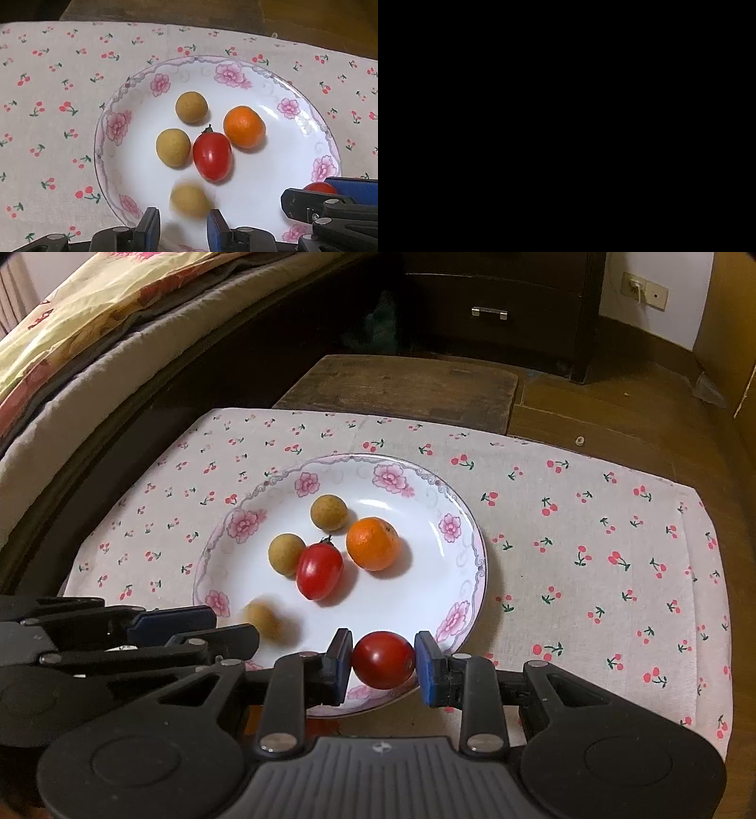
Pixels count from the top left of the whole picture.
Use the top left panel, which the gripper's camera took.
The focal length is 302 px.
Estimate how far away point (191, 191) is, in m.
0.21
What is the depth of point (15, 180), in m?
0.21
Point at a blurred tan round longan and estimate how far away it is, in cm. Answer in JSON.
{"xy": [190, 200], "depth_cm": 20.9}
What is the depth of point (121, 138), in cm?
22.8
